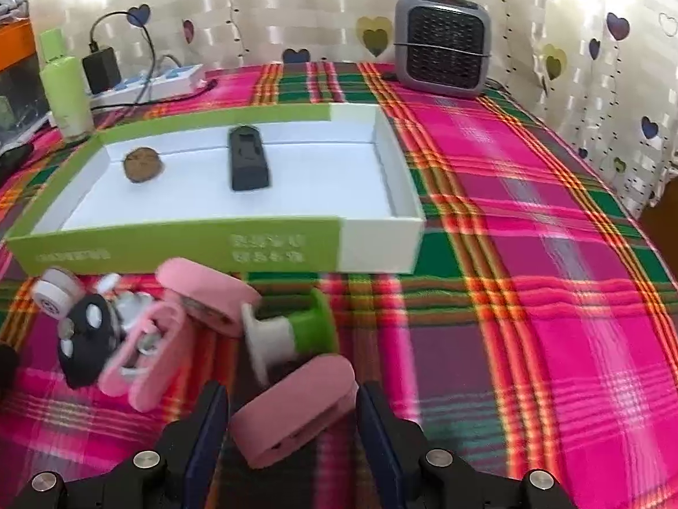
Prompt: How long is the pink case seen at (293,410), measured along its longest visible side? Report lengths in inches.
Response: Approx. 1.8 in

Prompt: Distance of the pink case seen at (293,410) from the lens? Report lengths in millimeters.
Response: Approx. 113 mm

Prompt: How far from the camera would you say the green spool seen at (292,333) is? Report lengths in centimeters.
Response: Approx. 12.9 cm

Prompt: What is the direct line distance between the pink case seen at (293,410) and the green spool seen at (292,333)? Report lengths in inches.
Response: Approx. 1.1 in

